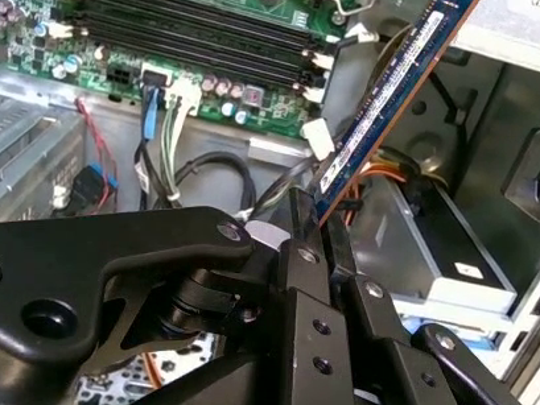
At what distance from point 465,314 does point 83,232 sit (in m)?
0.193

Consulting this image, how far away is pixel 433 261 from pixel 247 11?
182 millimetres

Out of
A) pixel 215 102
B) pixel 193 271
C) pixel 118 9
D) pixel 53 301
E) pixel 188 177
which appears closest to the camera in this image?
pixel 53 301

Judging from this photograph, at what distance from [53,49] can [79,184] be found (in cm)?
8.2

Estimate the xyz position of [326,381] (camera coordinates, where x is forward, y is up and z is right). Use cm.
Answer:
(7.8, -2.8, 0.9)

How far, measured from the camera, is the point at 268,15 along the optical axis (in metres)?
0.317

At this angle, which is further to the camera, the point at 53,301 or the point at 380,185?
the point at 380,185

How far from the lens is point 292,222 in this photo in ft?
0.475

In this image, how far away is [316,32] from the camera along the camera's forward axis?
1.032 feet

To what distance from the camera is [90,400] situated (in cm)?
28.8

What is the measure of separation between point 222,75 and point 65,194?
4.63 inches

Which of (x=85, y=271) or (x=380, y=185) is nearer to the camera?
(x=85, y=271)

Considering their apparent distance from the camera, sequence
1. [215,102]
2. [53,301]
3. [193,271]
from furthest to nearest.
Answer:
[215,102] > [193,271] > [53,301]

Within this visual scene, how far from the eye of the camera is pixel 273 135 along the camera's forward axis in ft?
1.173

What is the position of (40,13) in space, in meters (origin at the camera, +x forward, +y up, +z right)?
(0.316, 0.110, -0.134)

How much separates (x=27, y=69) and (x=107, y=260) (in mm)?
289

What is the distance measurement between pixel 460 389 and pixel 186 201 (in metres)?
0.297

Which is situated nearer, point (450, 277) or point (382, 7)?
point (450, 277)

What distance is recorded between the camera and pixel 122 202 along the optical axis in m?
0.374

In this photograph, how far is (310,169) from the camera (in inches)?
13.03

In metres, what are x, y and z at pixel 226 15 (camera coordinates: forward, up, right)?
(0.312, 0.109, -0.025)

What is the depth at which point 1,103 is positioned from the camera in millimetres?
330

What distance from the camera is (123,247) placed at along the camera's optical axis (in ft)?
0.296
